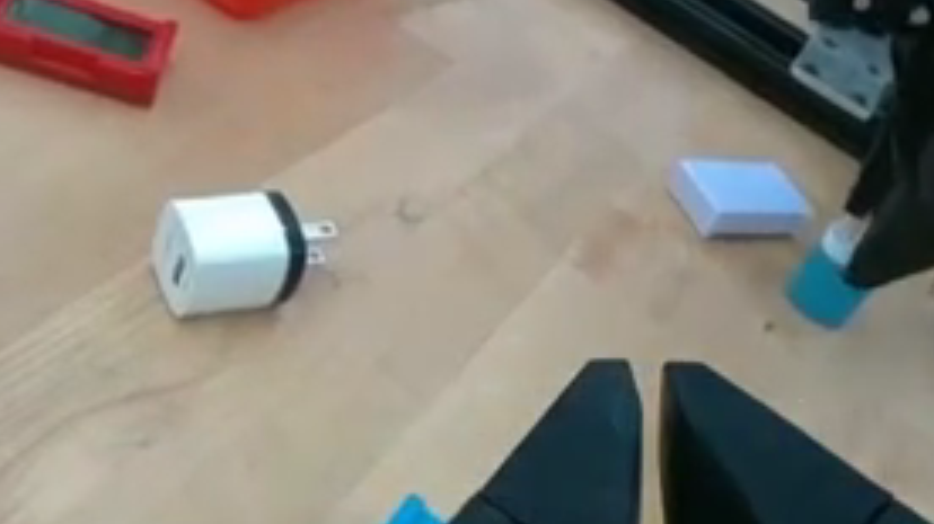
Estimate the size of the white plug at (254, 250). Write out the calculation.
Physical size ≈ 4.6 cm
Endpoints: (152, 261), (314, 244)
Size in the image = sqrt((314 - 152)^2 + (261 - 244)^2) = 163 px
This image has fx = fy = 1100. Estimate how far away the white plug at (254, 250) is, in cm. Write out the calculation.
Depth = focal length * physical size / size in the image = 1100 * 4.6 / 163 = 31.0 cm
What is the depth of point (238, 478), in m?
0.283
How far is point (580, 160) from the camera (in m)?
0.472
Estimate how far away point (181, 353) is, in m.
0.305
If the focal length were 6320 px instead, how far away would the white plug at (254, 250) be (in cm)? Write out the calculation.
Depth = focal length * physical size / size in the image = 6320 * 4.6 / 163 = 178.4 cm
